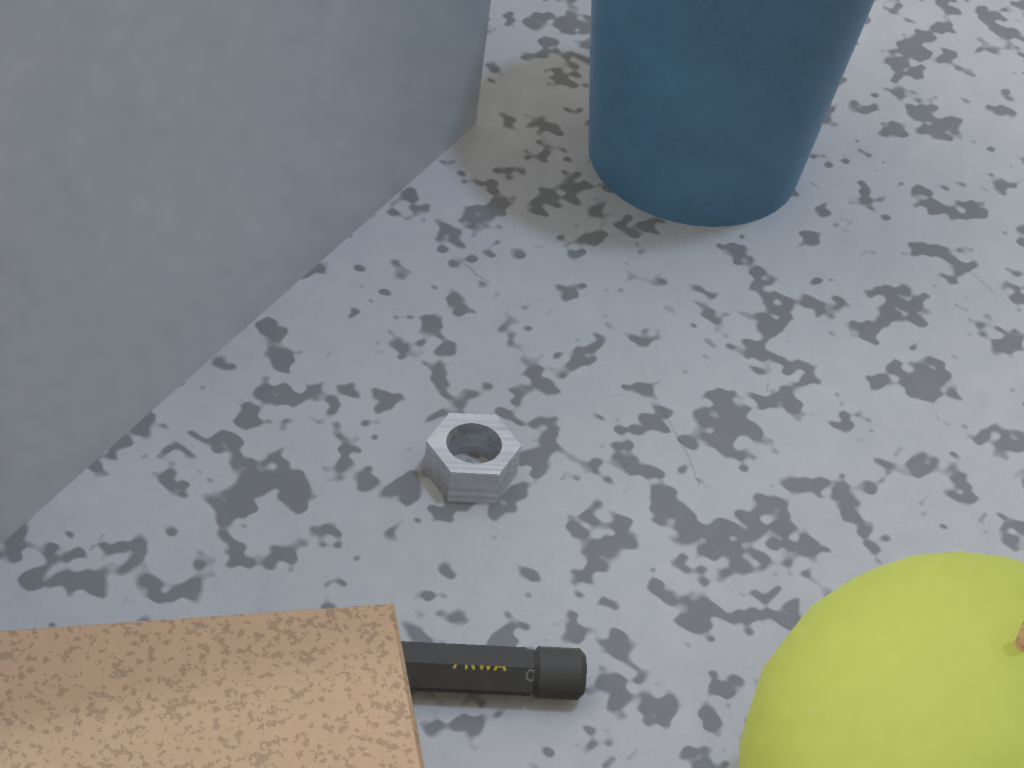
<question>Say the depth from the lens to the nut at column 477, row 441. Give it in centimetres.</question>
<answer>about 43.3cm</answer>
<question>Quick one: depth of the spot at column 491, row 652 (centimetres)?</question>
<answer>about 38.9cm</answer>
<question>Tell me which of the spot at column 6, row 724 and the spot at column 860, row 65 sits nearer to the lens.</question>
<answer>the spot at column 6, row 724</answer>
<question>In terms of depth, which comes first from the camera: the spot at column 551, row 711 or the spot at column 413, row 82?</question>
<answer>the spot at column 551, row 711</answer>
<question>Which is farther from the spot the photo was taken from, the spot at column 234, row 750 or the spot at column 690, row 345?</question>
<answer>the spot at column 690, row 345</answer>
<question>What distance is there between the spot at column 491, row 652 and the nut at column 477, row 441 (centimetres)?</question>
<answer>about 5.7cm</answer>
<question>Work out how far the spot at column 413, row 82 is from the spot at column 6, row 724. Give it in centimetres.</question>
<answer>about 20.3cm</answer>
